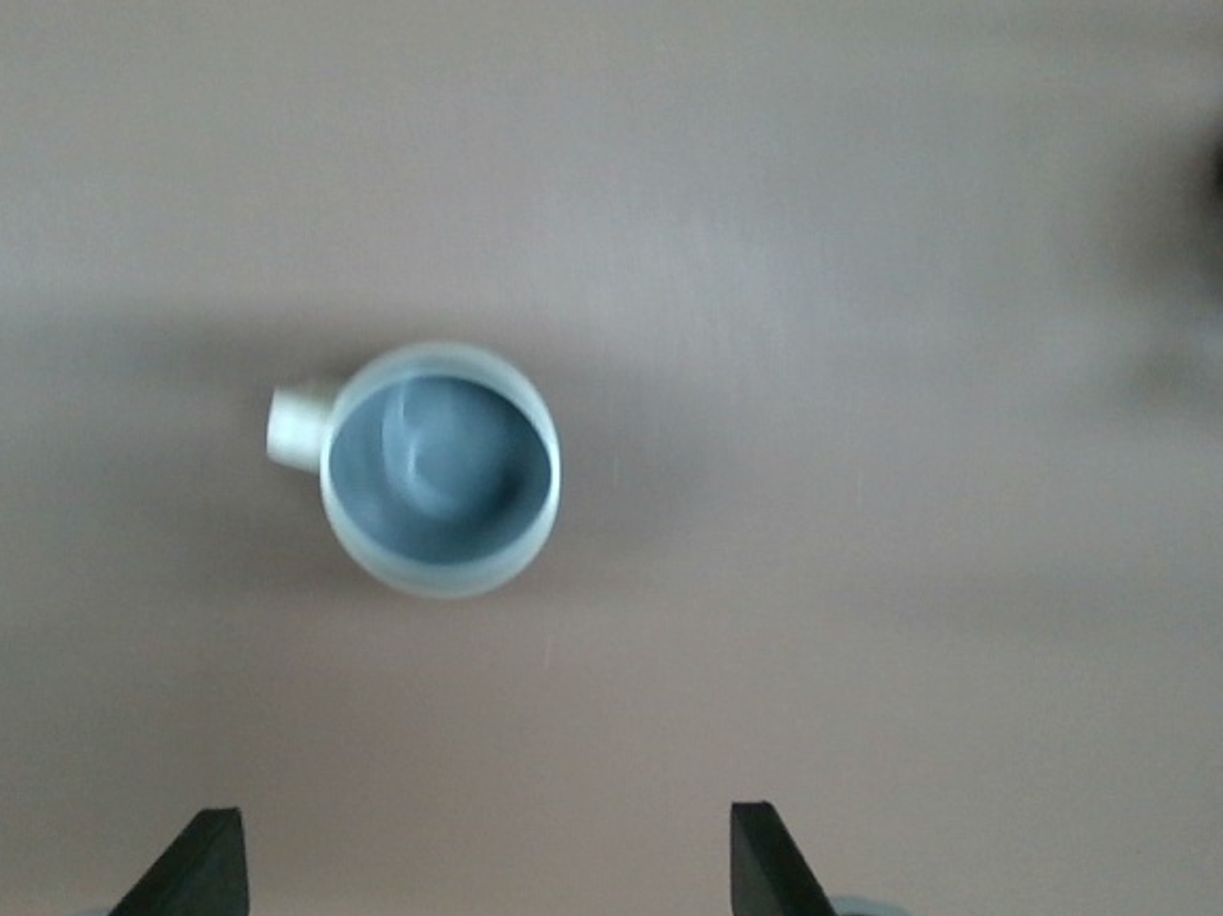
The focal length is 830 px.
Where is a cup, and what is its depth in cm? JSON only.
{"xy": [438, 466], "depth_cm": 36.9}
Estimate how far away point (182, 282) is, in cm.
35.7
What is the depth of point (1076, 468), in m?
0.381
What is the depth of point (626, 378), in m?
0.369
